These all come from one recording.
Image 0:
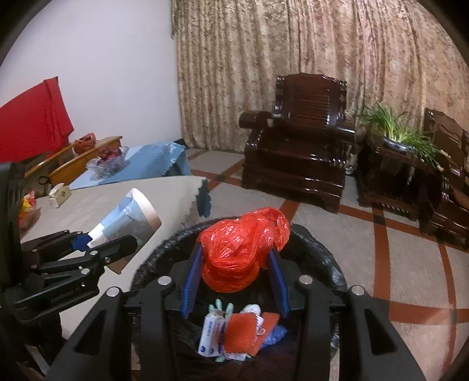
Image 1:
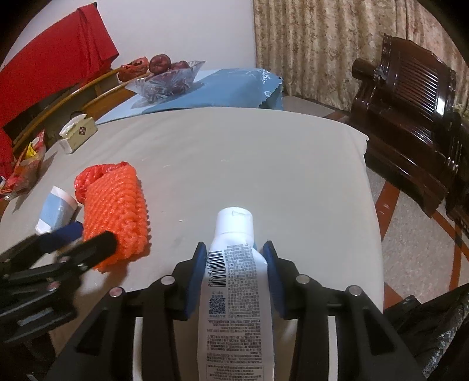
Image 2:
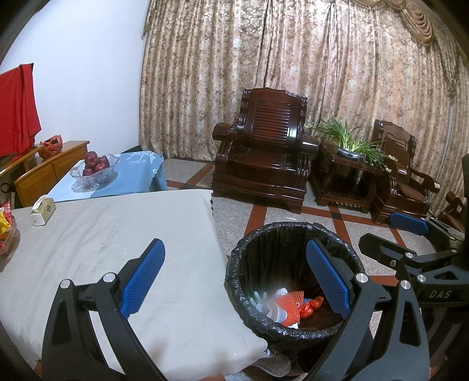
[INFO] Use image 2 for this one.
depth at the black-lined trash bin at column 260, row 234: 18 inches
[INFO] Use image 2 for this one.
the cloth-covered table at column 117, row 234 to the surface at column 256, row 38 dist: 88 inches
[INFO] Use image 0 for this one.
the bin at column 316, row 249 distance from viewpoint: 11 inches
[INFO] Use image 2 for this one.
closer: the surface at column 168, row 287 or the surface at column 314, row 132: The surface at column 168, row 287
